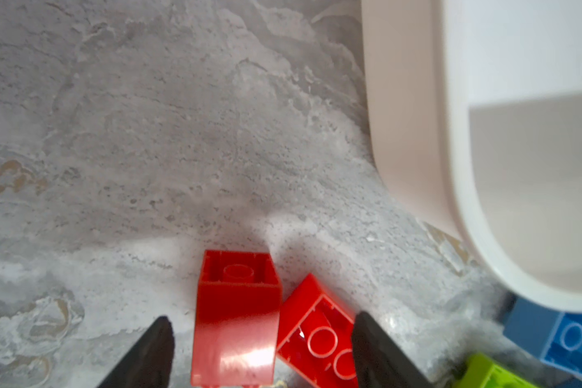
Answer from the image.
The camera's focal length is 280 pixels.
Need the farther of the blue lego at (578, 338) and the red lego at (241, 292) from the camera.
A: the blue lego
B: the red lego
A
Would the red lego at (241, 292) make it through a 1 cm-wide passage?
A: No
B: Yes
A
